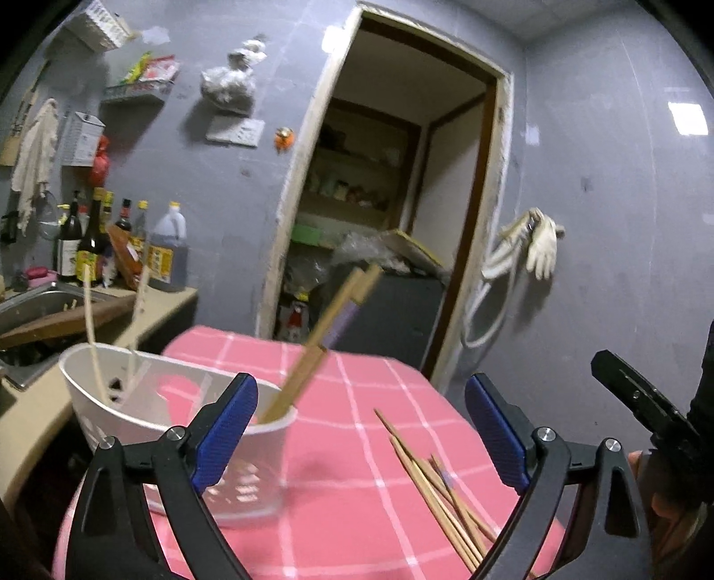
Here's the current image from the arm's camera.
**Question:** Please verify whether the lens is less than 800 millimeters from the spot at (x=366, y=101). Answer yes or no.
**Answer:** no

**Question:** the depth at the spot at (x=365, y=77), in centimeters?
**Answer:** It's about 154.5 centimeters away.

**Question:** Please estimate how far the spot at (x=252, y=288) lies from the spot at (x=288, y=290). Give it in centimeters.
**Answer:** Roughly 127.7 centimeters in a straight line.

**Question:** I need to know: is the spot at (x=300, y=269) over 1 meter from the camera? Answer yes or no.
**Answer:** yes

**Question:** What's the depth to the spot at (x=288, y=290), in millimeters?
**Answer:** Approximately 2053 millimeters.

